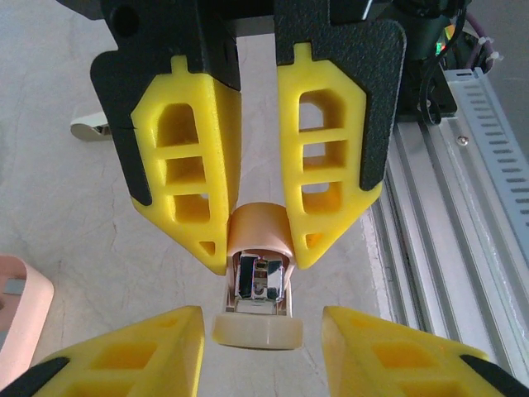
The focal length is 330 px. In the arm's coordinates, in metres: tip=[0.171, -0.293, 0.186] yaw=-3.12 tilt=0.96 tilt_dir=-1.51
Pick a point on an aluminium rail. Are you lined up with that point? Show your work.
Aluminium rail: at (446, 215)
Where the gripper would land, going straight down: (262, 322)
Gap right in the picture ≈ 0.157 m
Gap up in the picture ≈ 0.112 m
Picture right, in the arm's axes = (cos(yaw), sin(yaw)) = (cos(-3.12), sin(-3.12)) = (-1.000, -0.022)
Picture up, in the arm's axes = (-sin(yaw), cos(yaw)) = (0.022, -1.000)
Move = gap right * picture right + gap up * picture up = 0.157 * (-1.000, -0.022) + 0.112 * (0.022, -1.000) = (-0.155, -0.115) m
Goal = tip + move = (0.171, -0.293) + (-0.155, -0.115) = (0.016, -0.408) m
Distance to move = sqrt((-0.155)^2 + (-0.115)^2) = 0.193 m
Lined up (within 0.02 m)? 0.193 >= 0.02, so no
